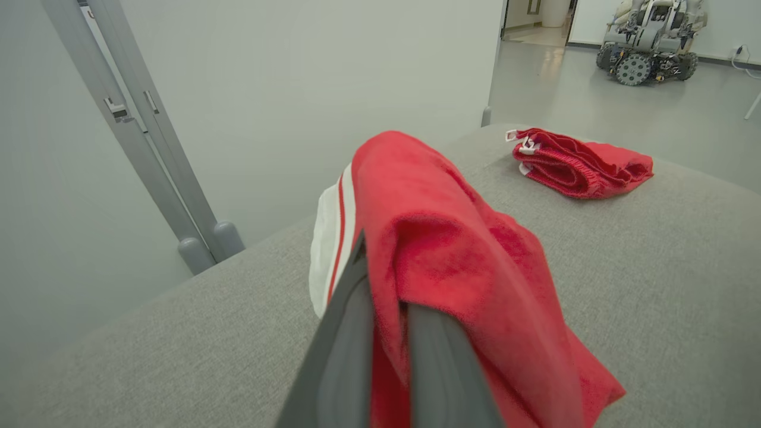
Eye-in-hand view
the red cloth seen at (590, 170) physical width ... 69 millimetres.
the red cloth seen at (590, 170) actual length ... 173 millimetres.
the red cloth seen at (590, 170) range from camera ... 339 millimetres.
